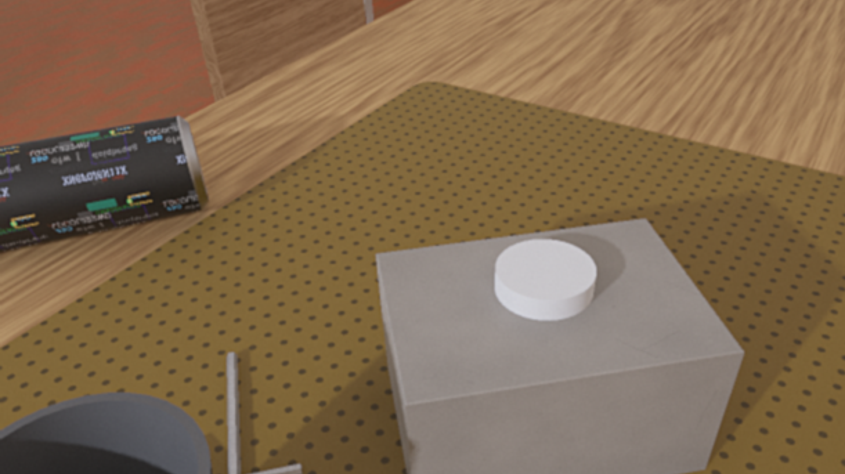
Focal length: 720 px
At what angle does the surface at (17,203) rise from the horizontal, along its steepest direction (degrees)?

71

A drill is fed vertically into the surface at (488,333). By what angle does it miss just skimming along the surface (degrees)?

90

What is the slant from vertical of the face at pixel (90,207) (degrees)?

2

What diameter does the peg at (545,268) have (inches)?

1.4

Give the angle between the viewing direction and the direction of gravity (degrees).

55

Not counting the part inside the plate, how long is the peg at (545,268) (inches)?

0.3

